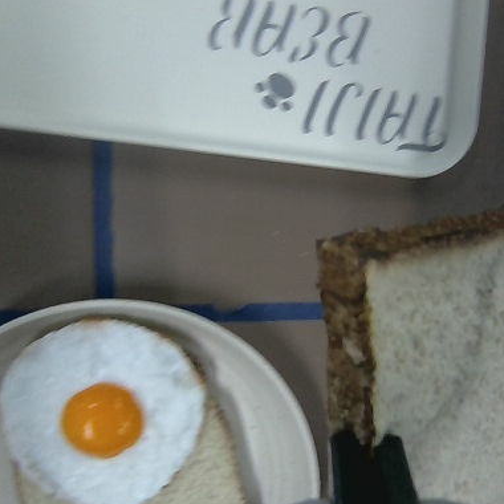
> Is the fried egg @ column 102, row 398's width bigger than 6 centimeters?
Yes
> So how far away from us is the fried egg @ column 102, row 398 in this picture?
28.7 centimeters
